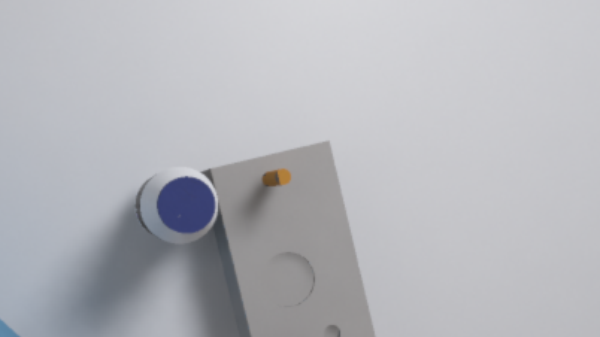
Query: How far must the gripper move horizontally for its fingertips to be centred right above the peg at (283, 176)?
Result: 9.3 centimetres
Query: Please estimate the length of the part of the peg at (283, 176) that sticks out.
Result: 4.2 centimetres
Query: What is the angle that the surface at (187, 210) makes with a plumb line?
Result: 90 deg
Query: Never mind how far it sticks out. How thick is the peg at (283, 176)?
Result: 1.0 centimetres
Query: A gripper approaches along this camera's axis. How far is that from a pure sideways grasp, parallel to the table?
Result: 77 deg
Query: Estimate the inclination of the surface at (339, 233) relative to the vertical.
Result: 90 deg
